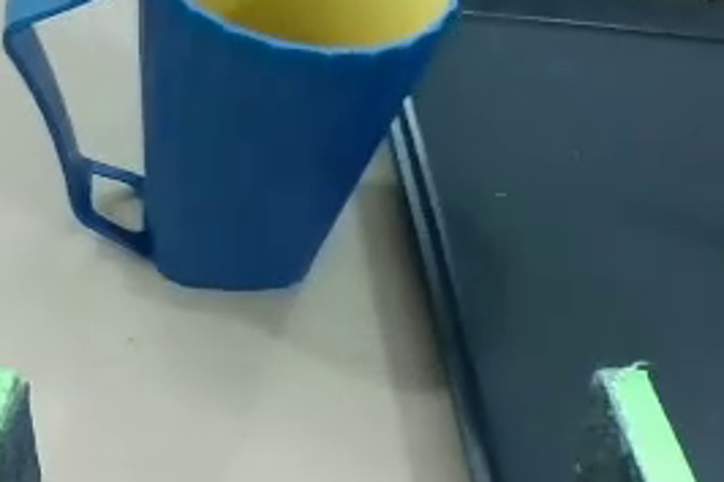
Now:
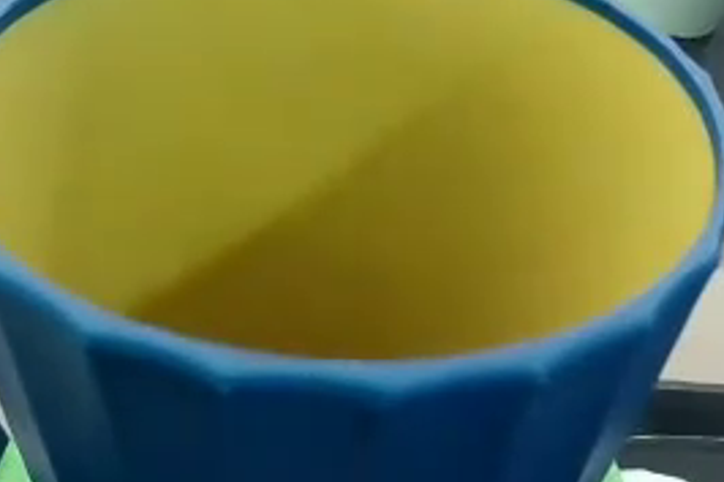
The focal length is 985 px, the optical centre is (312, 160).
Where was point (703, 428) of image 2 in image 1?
[510, 7]
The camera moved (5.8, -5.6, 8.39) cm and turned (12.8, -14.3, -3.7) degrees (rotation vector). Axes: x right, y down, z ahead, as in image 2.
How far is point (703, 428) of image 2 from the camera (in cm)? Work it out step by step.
In image 1: (510, 7)
Lens distortion: too large to triangulate
Depth ≈ 30.3 cm
